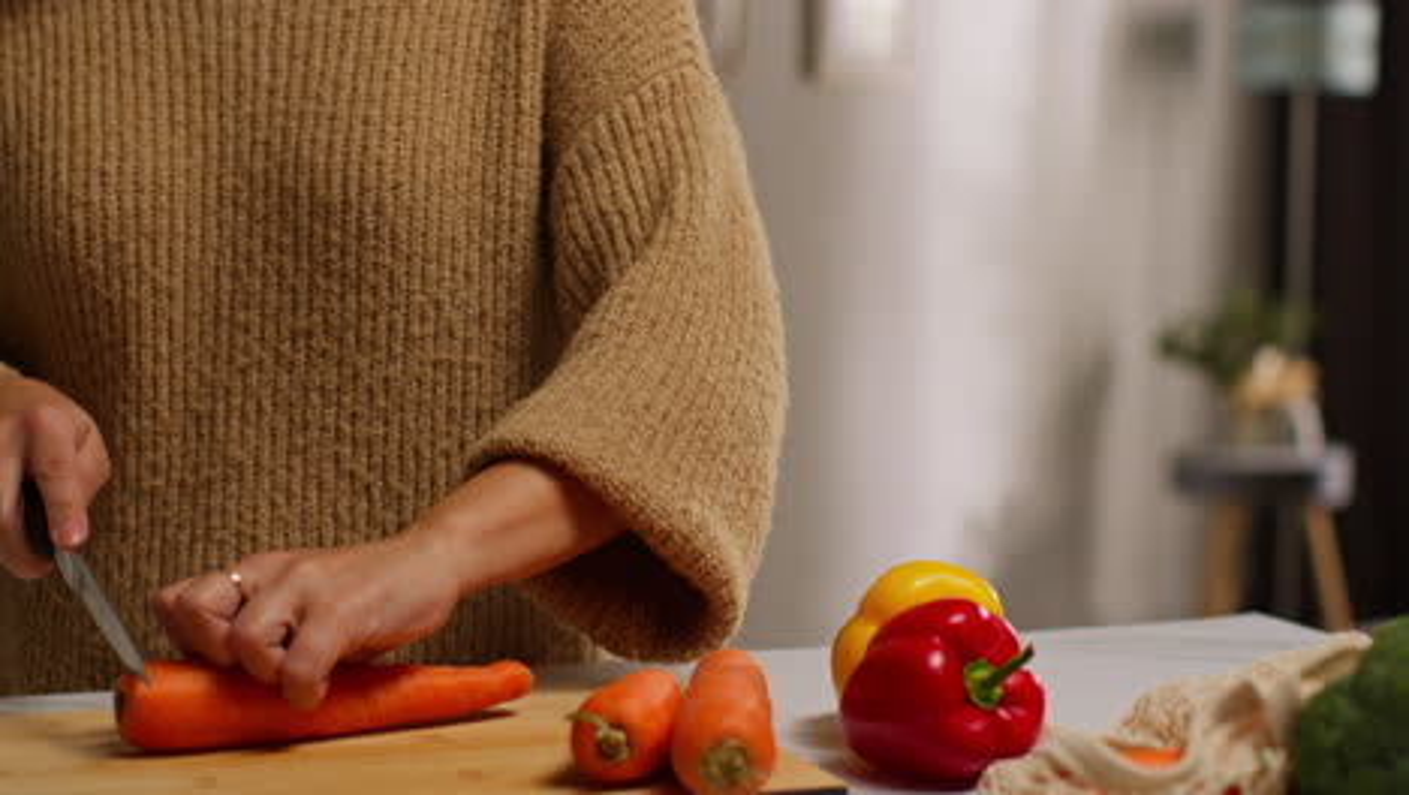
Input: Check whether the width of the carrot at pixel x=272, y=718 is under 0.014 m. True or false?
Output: False
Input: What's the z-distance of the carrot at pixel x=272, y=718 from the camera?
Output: Close to 1.34 m.
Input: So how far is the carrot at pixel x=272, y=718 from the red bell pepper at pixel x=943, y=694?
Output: roughly 0.31 m
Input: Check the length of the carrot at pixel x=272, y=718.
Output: Somewhere around 0.19 m.
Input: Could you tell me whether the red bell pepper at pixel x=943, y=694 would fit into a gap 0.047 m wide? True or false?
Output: False
